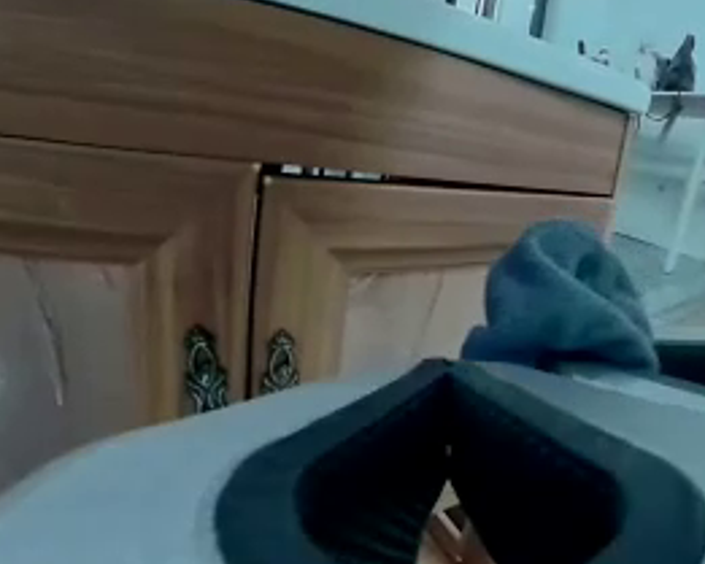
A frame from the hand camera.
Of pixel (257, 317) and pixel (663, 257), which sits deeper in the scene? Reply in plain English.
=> From the camera's viewpoint, the farther of pixel (257, 317) and pixel (663, 257) is pixel (663, 257).
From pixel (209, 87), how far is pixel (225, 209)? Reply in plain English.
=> A straight line from pixel (209, 87) to pixel (225, 209) would be 5.4 centimeters long.
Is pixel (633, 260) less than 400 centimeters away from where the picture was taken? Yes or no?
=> yes
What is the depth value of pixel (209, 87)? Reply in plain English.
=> Seen from the camera, pixel (209, 87) lies at a depth of 16.1 centimeters.
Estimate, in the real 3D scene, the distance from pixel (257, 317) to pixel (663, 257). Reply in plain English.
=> Going straight from pixel (257, 317) to pixel (663, 257) covers 206.9 centimeters.
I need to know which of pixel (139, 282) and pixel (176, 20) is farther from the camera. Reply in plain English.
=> From the camera's viewpoint, the farther of pixel (139, 282) and pixel (176, 20) is pixel (139, 282).
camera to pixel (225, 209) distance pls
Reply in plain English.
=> Looking through the camera, pixel (225, 209) is about 18.6 centimeters away.
